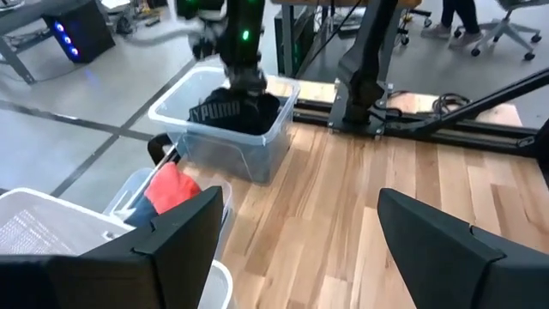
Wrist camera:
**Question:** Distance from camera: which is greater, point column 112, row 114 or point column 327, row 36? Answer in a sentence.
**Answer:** Point column 327, row 36 is more distant.

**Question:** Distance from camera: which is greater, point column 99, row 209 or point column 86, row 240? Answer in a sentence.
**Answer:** Point column 99, row 209 is more distant.

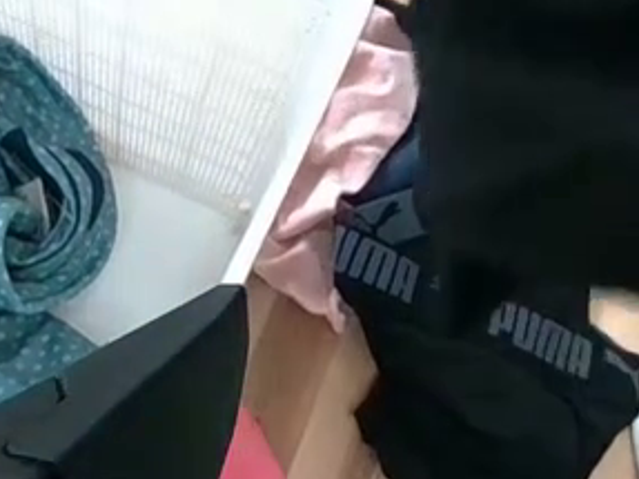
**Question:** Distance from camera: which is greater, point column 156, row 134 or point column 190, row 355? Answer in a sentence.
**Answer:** Point column 156, row 134 is more distant.

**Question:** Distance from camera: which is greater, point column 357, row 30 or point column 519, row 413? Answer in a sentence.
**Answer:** Point column 519, row 413 is more distant.

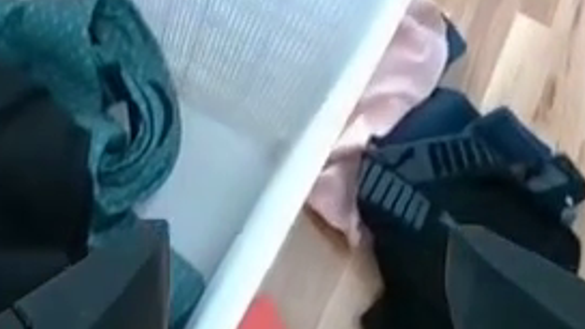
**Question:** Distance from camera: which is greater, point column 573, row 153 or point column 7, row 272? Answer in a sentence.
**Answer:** Point column 573, row 153 is more distant.

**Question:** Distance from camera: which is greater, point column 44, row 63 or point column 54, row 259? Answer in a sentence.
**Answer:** Point column 44, row 63 is more distant.

